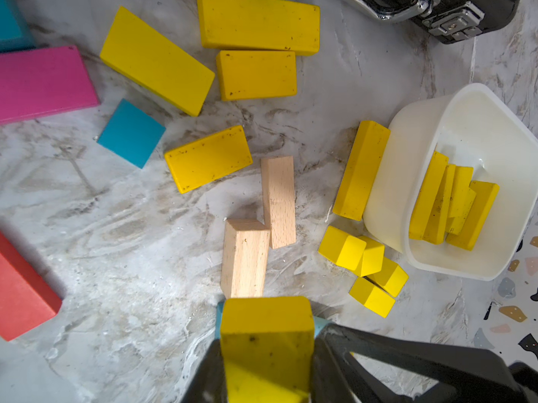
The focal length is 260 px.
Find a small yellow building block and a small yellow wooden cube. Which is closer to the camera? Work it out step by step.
Small yellow building block: at (218, 154), depth: about 18.6 cm
Small yellow wooden cube: at (340, 248), depth: about 24.4 cm
Comparison: 18.6 < 24.4
Answer: small yellow building block
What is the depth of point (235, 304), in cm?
8.9
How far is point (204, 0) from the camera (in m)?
0.160
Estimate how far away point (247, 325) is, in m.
0.081
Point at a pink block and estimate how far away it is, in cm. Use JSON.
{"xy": [5, 88], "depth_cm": 13.0}
